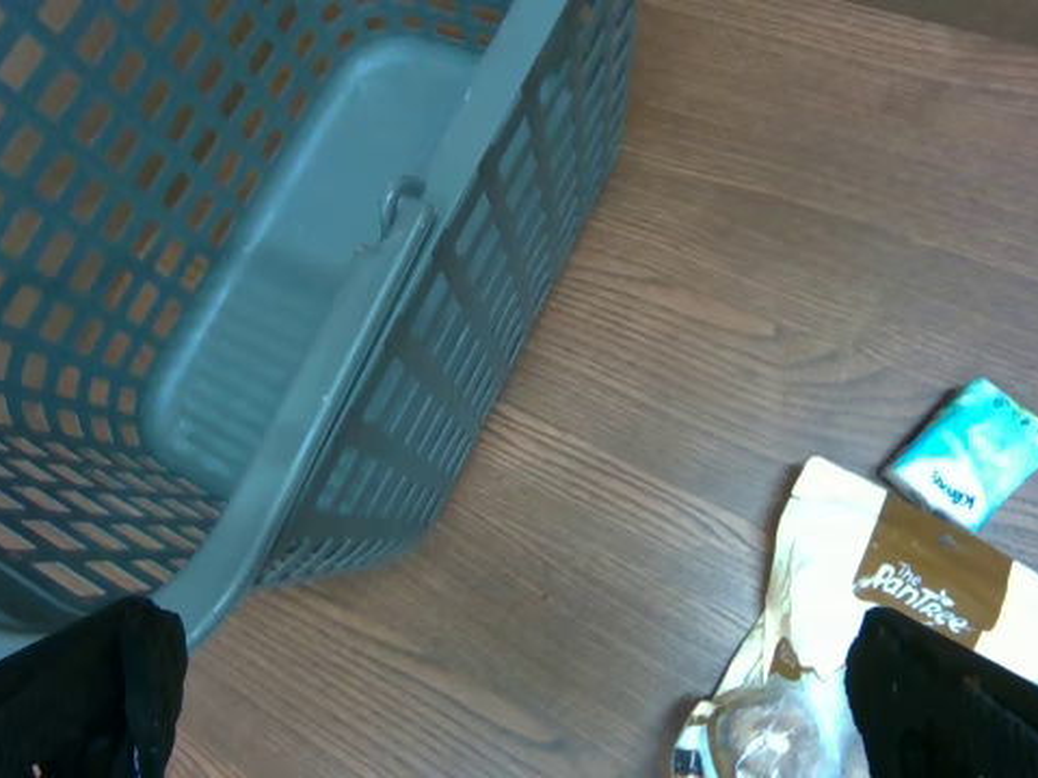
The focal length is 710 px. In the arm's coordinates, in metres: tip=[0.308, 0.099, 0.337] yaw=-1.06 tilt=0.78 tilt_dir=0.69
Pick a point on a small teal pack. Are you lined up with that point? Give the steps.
Small teal pack: pixel (985, 444)
Where the gripper would land if it went straight down: (601, 620)
Error right in the picture ≈ 0.210 m
Error up in the picture ≈ 0.093 m
Picture right, in the arm's axes = (cos(yaw), sin(yaw)) = (cos(-1.06), sin(-1.06)) = (0.489, -0.872)
Picture up, in the arm's axes = (-sin(yaw), cos(yaw)) = (0.872, 0.489)
Move = error right × picture right + error up × picture up = 0.210 × (0.489, -0.872) + 0.093 × (0.872, 0.489) = (0.184, -0.138) m
Goal = tip + move = (0.308, 0.099) + (0.184, -0.138) = (0.492, -0.039) m
Distance to move = √(0.184² + (-0.138)²) = 0.230 m
Lined up (within 0.02 m)? 0.230 ≥ 0.02, so no
